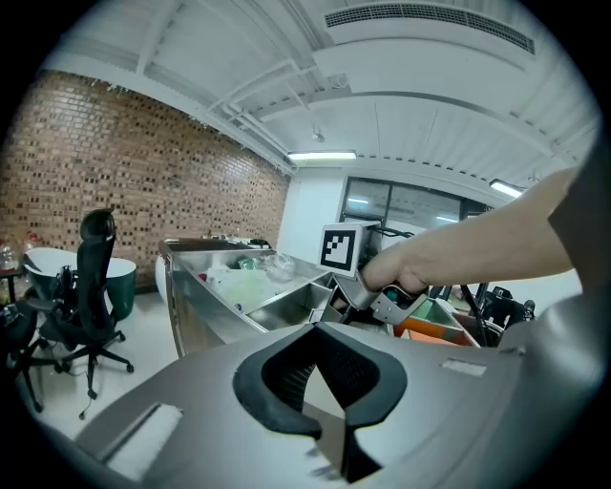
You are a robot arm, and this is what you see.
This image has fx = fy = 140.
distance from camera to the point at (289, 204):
3.28 metres
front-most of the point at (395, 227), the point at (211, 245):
the point at (211, 245)
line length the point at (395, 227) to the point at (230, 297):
3.03 metres
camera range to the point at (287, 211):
3.29 metres
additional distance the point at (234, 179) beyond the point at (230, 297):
1.85 metres
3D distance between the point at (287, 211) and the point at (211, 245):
2.76 metres
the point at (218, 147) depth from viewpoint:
1.71 metres
